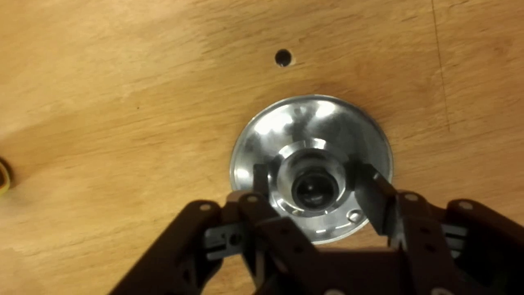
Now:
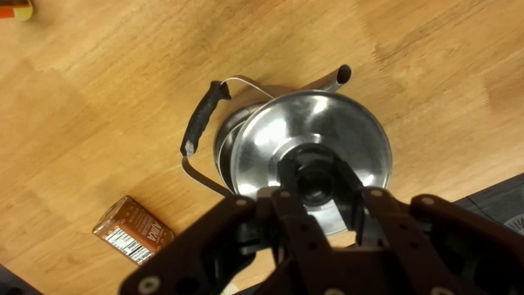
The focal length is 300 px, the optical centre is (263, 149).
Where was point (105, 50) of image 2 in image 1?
[90, 249]
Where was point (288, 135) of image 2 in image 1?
moved
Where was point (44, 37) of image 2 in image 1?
[15, 215]
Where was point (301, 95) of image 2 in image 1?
moved
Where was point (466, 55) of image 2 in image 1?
out of view
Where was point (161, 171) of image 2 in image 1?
out of view
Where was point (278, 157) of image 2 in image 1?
moved
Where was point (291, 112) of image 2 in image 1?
moved
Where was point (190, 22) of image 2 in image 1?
hidden
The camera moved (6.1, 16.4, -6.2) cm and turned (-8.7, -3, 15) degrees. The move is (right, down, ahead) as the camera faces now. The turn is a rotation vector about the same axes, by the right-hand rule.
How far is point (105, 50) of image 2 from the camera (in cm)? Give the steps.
In image 1: (90, 249)
Lens distortion: small
Without the rotation = (90, 249) rotated by (8.7, 3, -15) degrees = (141, 235)
Shift in y = 235 − 50 = 185 px
Pixels from centre = 235 − 149 = 86 px
Depth = (focal length × move down − pixels from centre × move ahead) ÷ shift = (300 × 16.4 − 86 × (-6.2)) ÷ 185 = (4920 − (-533.2)) ÷ 185 = 5453.2 ÷ 185 = 29.5 cm
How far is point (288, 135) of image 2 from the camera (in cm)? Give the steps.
In image 1: it moved, so can't triangulate
Depth ≈ 17.1 cm
